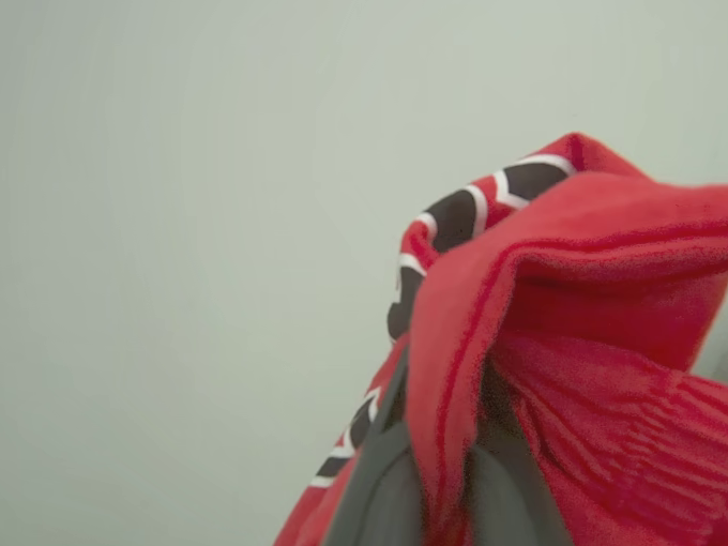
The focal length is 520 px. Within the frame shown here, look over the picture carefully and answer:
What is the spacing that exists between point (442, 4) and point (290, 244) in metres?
0.362

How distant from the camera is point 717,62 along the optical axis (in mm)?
791

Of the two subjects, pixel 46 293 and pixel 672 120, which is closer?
pixel 46 293

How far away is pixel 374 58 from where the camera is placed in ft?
2.214

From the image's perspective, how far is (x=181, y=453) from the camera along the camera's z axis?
70.0cm

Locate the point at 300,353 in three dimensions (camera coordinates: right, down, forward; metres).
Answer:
(-0.084, 0.109, 0.717)

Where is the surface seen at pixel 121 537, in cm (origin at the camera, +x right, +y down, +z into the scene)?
(-31.4, 34.5, 69.7)

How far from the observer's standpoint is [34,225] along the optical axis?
2.080ft

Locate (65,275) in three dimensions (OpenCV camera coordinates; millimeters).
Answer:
(-335, 5, 648)

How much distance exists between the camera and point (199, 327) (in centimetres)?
68.5

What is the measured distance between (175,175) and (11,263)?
20.1 centimetres

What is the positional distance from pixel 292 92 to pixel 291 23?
0.251ft

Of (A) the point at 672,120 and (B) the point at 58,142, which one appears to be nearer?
(B) the point at 58,142

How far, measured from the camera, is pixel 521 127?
735 mm

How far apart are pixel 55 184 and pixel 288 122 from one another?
10.37 inches

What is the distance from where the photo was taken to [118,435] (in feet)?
2.231

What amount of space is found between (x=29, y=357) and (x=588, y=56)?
0.824 m

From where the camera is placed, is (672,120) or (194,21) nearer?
(194,21)

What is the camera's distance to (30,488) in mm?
666

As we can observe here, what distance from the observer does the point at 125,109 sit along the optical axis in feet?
2.067

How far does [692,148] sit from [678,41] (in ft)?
0.555
